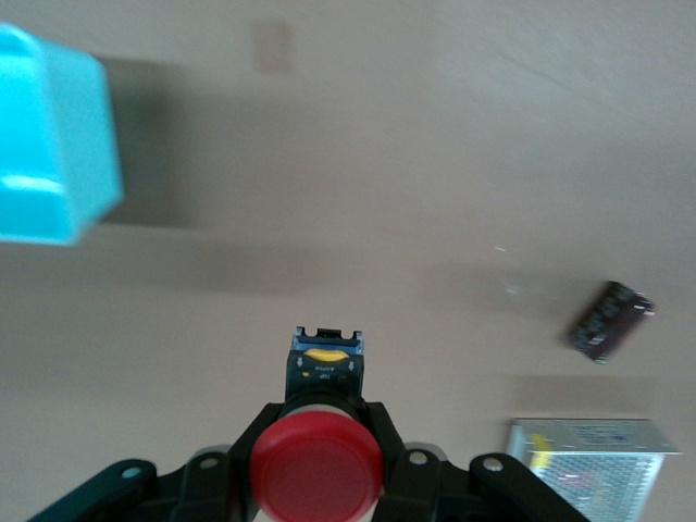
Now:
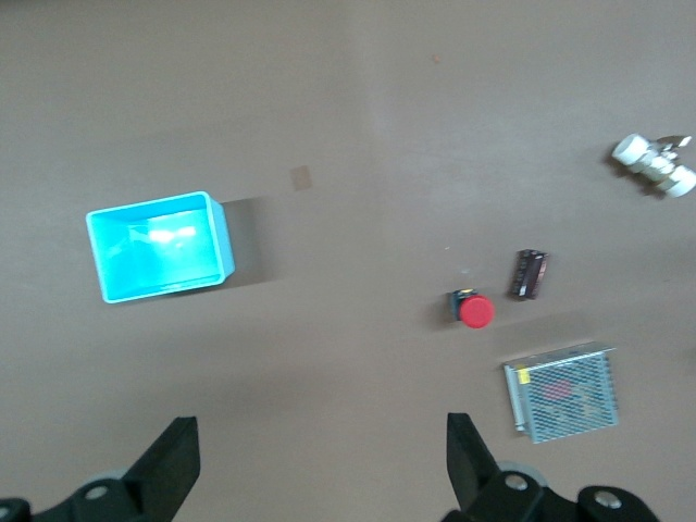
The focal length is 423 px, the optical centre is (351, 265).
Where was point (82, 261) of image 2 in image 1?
out of view
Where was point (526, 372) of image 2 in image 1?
[547, 456]
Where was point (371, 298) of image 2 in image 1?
[351, 295]
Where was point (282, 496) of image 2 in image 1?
hidden
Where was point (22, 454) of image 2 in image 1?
out of view
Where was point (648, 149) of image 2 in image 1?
out of view
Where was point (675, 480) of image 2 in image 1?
out of view
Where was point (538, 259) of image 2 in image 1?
[636, 310]
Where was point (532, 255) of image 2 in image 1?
[630, 301]
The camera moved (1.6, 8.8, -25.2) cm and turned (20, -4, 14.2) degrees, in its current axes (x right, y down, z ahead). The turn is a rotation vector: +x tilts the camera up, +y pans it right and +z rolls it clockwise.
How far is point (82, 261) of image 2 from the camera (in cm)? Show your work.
In image 1: out of view, so can't triangulate
Estimated depth ≈ 55.5 cm
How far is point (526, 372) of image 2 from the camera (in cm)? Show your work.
In image 1: (547, 456)
Lens distortion: small
With the camera's turn undone = (547, 456) rotated by (-20, 4, -14.2) degrees = (715, 608)
Disparity in y = 608 - 372 = 236 px
Pixels from centre = 608 - 265 = 343 px
Depth = (focal length · move down - pixels from centre · move ahead) / disparity = (423 · 8.8 - 343 · (-25.2)) / 236 = (3722.4 - (-8643.6)) / 236 = 12366 / 236 = 52.4 cm
